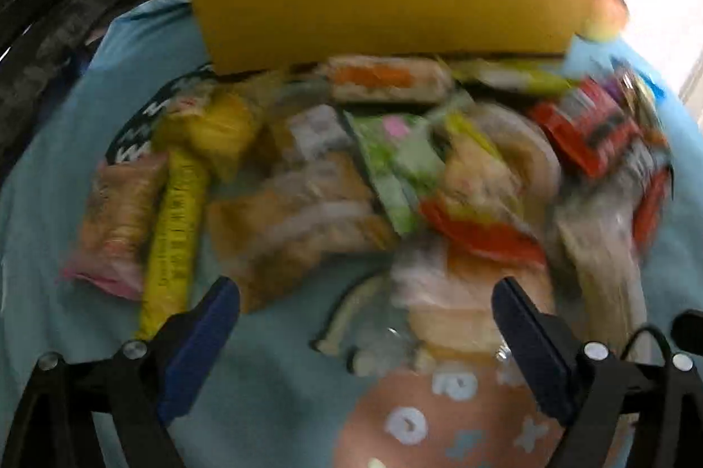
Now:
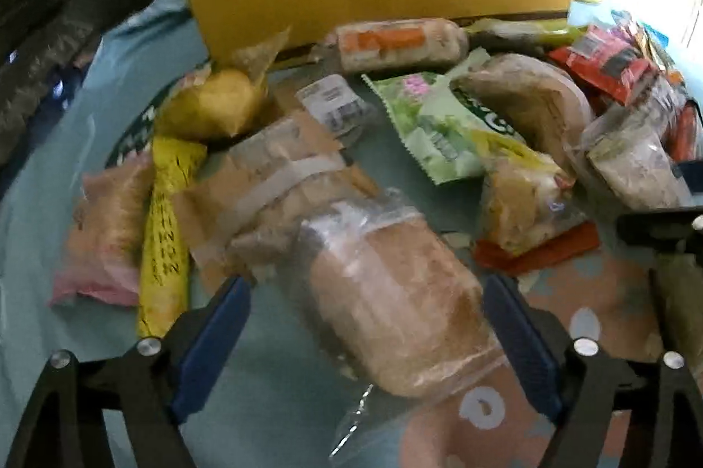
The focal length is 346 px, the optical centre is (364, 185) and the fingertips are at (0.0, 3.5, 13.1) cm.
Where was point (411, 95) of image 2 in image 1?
[389, 139]
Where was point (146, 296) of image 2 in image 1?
[153, 296]
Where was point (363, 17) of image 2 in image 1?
[356, 48]
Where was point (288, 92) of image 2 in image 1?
[278, 118]
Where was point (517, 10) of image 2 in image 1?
[513, 49]
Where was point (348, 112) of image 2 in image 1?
[332, 148]
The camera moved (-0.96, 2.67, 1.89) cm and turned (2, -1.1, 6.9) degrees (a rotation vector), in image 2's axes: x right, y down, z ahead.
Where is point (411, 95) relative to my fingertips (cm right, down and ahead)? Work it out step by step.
Same point in image 1: (389, 139)
Lens distortion: small
Corrected for the turn = (389, 139) rotated by (-2, 1.1, -6.9) degrees = (391, 148)
Disparity in y = 148 - 95 = 53 px
Pixels from centre = 148 - 185 = -37 px
Depth = (focal length · move down - pixels from centre · move ahead) / disparity = (346 · 2.67 - (-37) · 1.89) / 53 = (923.82 - (-69.93)) / 53 = 993.75 / 53 = 18.8 cm
Right of the camera = (x - centre x) · depth / focal length = (411 - 364) · 18.8 / 346 = 2.6 cm
Down from the camera = (y - centre y) · depth / focal length = (95 - 185) · 18.8 / 346 = -4.9 cm
Offset = (right, down, depth) - fingertips = (2.6, -4.9, 18.8) - (0.0, 3.5, 13.1) = (2.6, -8.4, 5.7) cm
Is that point where the fingertips would close? no
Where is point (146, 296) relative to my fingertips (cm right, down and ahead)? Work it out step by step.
Same point in image 1: (153, 296)
Lens distortion: too large to triangulate
Depth by eye ≈ 13.0 cm
Right of the camera ≈ -10.0 cm
Down from the camera ≈ 5.1 cm
Offset = (right, down, depth) - fingertips = (-10.0, 5.1, 13.0) - (0.0, 3.5, 13.1) = (-10.0, 1.6, -0.1) cm
Is that point where the fingertips would close? no
